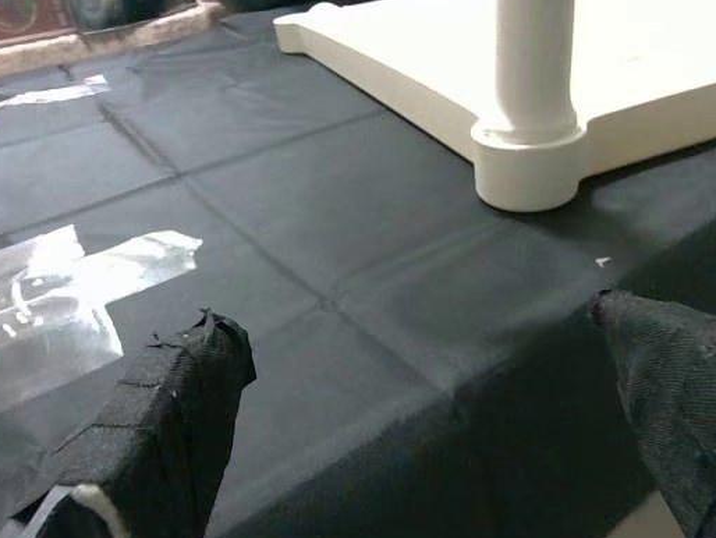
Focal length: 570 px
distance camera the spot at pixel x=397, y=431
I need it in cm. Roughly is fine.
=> Approx. 19 centimetres
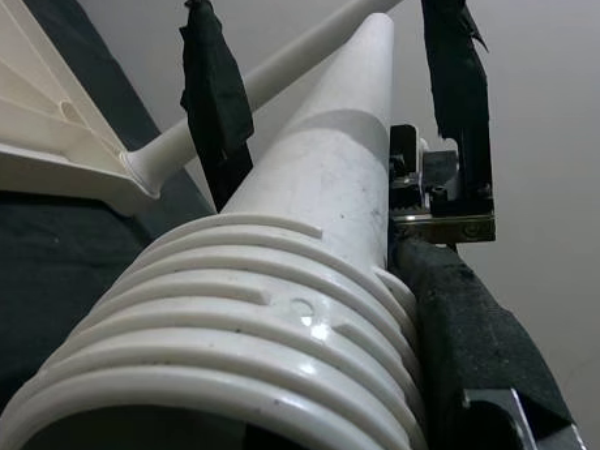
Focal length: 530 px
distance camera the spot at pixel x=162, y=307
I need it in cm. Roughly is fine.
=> Approx. 6 centimetres
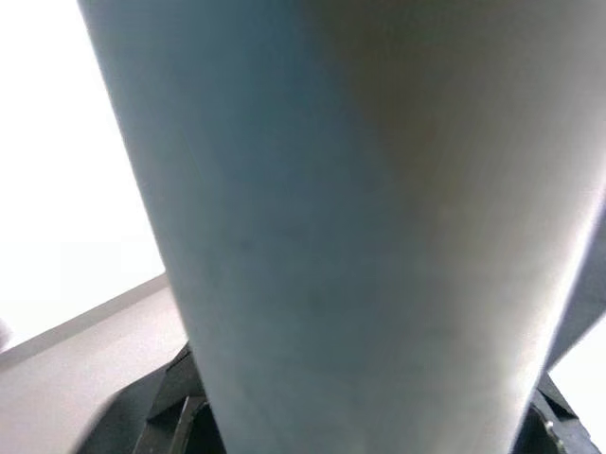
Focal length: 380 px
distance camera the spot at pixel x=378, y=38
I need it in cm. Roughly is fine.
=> Approx. 3 centimetres
